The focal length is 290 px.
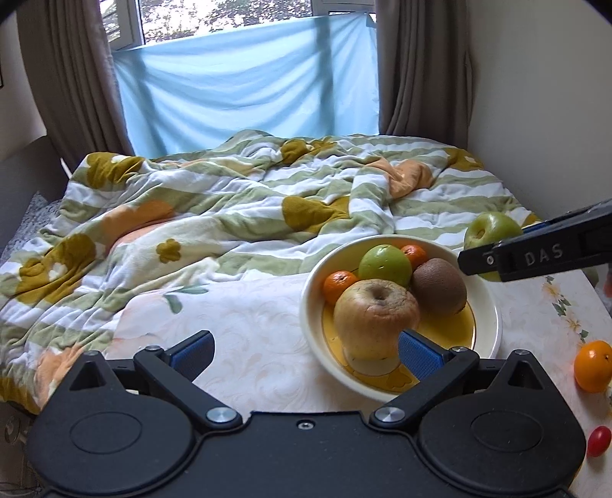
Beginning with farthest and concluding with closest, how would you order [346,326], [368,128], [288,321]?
1. [368,128]
2. [288,321]
3. [346,326]

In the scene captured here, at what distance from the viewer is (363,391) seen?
0.627 feet

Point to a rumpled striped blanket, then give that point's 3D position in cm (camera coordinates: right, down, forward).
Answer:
(230, 214), at (-18.6, -13.0, 67.9)

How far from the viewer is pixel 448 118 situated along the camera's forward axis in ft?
3.69

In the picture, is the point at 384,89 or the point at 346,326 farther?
the point at 384,89

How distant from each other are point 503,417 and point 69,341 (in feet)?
2.48

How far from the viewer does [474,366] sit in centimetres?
8.2

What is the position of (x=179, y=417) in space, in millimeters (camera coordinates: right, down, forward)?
(-30, 36, 57)

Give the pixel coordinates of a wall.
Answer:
(543,96)

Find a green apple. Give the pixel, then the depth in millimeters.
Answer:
(384,262), 261 millimeters

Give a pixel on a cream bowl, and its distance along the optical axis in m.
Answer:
(495,310), 0.227 m

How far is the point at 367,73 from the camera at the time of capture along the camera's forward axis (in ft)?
3.74

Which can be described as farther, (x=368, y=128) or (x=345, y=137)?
(x=368, y=128)

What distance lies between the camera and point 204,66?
1.02 meters

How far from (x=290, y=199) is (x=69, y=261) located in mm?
683

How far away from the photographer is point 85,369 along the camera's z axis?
72 mm

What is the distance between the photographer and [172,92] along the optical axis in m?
1.08

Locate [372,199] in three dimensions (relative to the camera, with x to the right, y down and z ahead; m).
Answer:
(0.162, -0.166, 0.669)

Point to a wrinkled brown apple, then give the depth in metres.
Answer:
(377,318), 0.199 metres

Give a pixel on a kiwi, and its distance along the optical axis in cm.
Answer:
(440,285), 24.8 cm

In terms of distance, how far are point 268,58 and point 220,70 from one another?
227 mm

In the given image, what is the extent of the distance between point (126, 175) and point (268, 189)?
0.49m

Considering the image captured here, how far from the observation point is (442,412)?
0.06 meters
